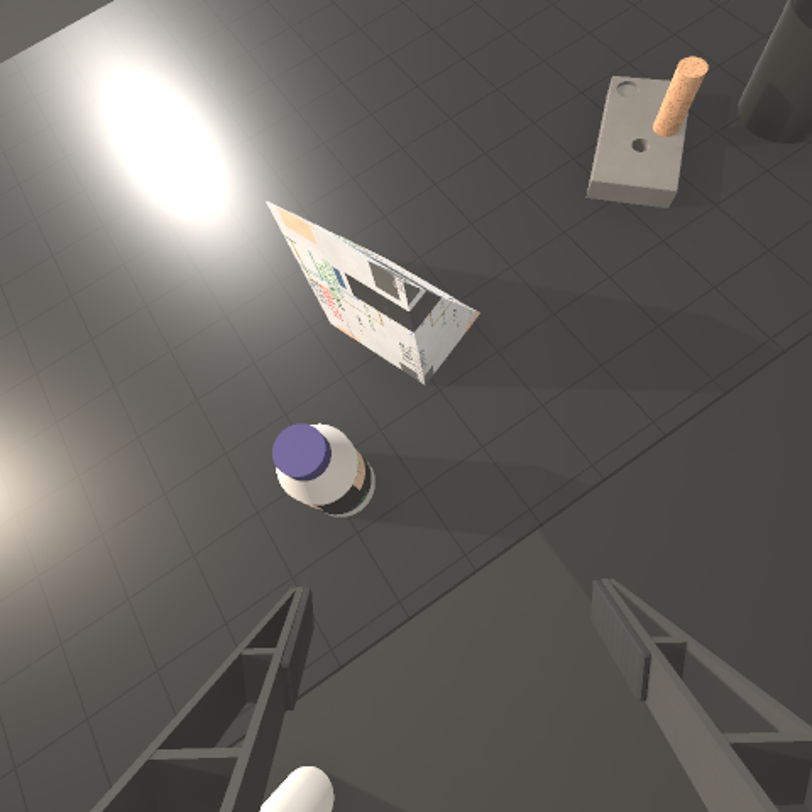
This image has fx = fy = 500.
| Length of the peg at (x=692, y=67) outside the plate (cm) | 5.2 cm |
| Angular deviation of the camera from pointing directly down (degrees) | 20° |
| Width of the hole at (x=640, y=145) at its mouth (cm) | 1.4 cm |
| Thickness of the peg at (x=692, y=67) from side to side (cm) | 2.1 cm |
